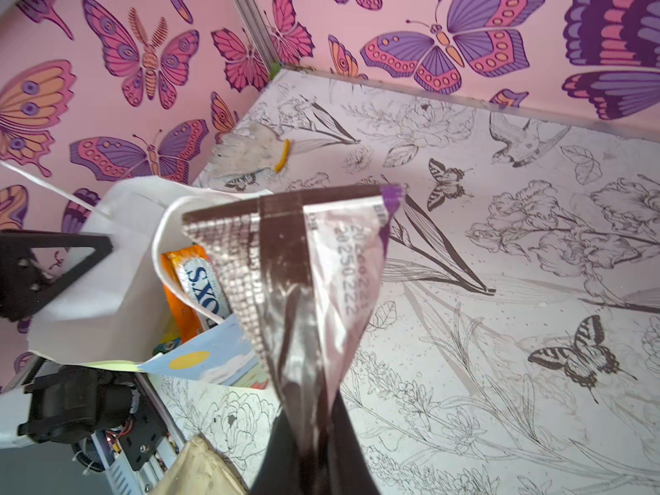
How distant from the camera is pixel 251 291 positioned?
0.225 ft

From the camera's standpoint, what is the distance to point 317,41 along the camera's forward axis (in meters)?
0.642

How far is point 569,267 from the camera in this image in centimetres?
37.9

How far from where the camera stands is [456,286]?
406 mm

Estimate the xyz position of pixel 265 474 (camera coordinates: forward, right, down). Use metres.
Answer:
(0.061, -0.014, 0.046)

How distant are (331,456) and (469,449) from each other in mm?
356

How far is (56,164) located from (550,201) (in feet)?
2.770

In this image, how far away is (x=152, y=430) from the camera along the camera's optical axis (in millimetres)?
444

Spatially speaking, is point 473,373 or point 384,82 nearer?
point 473,373

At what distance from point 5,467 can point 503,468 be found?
847 millimetres

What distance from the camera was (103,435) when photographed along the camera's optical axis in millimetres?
472

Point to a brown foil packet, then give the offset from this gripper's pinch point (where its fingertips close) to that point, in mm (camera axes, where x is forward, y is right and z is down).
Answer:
(298,279), offset (-26, 0, -41)

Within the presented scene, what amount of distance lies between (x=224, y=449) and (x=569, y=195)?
600 mm

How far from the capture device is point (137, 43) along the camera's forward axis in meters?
0.523

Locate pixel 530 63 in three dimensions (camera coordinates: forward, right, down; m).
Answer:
(0.444, 0.304, -0.264)

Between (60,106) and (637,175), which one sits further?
(60,106)

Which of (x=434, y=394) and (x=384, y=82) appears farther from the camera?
(x=384, y=82)

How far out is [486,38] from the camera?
449mm
